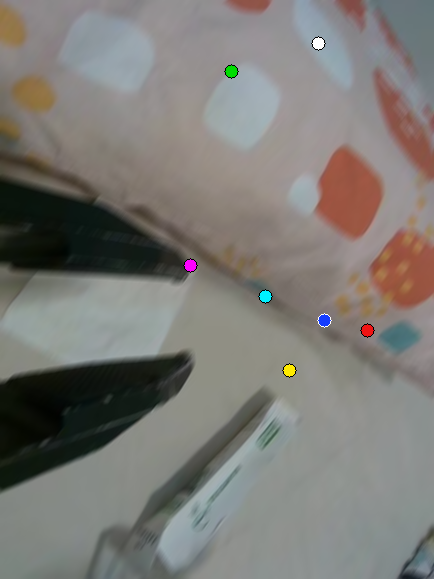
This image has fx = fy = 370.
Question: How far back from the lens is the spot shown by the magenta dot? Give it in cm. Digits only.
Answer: 30.0

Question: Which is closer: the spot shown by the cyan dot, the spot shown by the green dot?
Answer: spot shown by the green dot

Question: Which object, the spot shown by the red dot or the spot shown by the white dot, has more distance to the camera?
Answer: spot shown by the red dot

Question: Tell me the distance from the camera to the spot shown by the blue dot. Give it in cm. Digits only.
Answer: 32.2

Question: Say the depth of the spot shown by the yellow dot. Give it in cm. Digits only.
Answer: 36.6

